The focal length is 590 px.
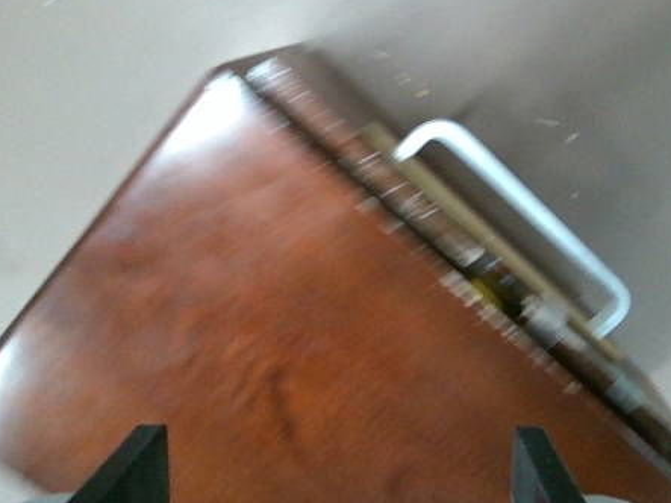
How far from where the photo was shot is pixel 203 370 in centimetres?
30.9

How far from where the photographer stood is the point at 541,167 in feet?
1.511

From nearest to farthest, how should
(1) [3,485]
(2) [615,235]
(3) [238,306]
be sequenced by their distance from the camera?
(3) [238,306] < (2) [615,235] < (1) [3,485]

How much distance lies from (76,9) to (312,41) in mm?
182

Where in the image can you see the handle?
(526, 214)

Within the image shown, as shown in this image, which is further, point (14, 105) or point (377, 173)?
point (14, 105)

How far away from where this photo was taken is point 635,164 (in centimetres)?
45.2

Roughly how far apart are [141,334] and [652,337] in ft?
1.410

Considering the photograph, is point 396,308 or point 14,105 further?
point 14,105

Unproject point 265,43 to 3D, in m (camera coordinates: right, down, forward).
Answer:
(-0.053, -0.160, 0.446)

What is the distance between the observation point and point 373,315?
28.8 centimetres

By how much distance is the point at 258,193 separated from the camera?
0.270m

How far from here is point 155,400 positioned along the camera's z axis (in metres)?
0.318

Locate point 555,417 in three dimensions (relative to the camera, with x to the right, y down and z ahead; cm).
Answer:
(11.4, 8.6, 30.0)

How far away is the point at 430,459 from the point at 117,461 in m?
0.215

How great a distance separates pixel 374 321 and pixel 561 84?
0.268 metres

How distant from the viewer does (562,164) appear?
45.8 centimetres

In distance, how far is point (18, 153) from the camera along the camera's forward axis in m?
0.499
